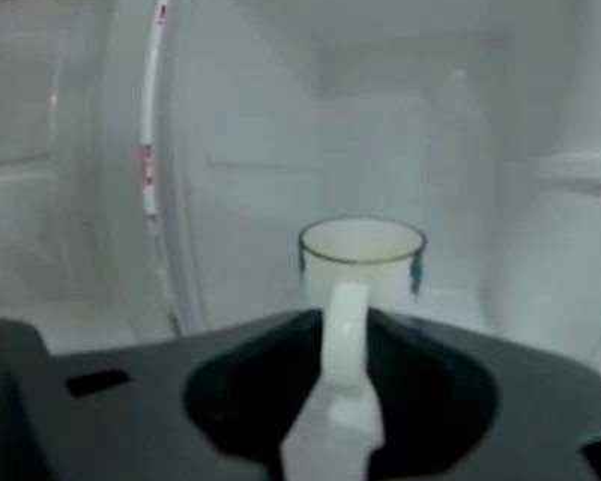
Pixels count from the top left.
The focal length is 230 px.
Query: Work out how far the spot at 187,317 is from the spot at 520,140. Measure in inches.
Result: Somewhere around 12.3 in.
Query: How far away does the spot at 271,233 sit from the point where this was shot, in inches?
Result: Estimated at 8.6 in.
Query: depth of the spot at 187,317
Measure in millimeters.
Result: About 180 mm from the camera.
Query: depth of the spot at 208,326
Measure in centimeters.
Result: Looks like 18.3 cm.
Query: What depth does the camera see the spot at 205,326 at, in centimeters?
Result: The camera is 18.1 cm from the spot at 205,326.
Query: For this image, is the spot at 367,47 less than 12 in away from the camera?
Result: Yes
